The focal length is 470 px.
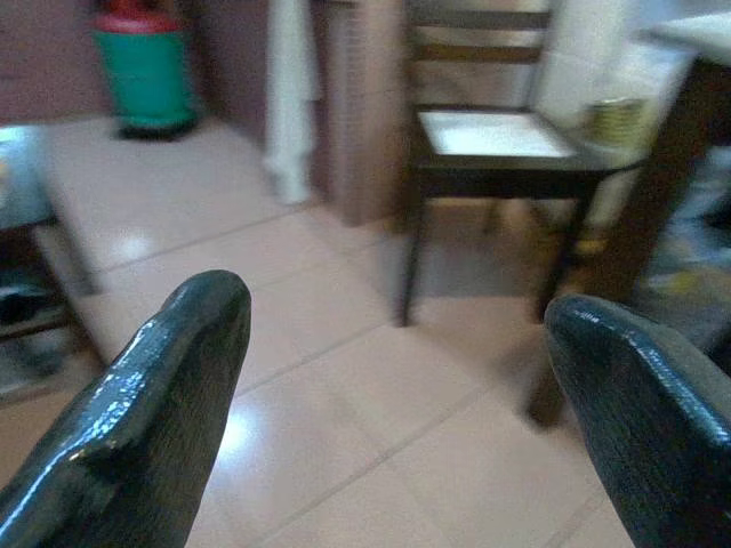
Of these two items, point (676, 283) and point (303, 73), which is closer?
point (676, 283)

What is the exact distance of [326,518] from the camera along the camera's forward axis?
78.8 centimetres

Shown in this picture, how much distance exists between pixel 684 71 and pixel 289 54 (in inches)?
39.11

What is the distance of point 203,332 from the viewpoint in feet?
0.246

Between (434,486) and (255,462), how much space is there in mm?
329

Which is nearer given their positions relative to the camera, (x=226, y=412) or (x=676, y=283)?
(x=226, y=412)

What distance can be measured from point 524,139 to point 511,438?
0.618 metres

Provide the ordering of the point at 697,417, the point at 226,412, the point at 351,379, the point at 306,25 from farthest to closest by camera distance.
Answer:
the point at 306,25
the point at 351,379
the point at 226,412
the point at 697,417

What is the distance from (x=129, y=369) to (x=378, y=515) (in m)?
0.839

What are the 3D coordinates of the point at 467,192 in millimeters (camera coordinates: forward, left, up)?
(905, -189, 150)

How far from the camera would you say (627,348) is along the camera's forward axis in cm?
7.4

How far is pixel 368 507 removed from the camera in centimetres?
80.4

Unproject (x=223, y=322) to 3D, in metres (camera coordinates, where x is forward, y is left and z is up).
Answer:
(0.084, 0.026, -0.010)

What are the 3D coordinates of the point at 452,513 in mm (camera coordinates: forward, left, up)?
(802, -143, -423)

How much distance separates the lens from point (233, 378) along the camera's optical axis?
95mm

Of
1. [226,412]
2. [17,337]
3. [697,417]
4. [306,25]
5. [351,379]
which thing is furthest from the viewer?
[306,25]

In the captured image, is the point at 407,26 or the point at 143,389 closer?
the point at 143,389

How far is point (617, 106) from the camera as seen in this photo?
1.102 meters

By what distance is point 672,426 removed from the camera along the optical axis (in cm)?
6.4

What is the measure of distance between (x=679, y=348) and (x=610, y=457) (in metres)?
0.022

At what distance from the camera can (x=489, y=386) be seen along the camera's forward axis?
99.2cm

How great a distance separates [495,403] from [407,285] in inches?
12.10

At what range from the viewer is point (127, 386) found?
6.1 centimetres
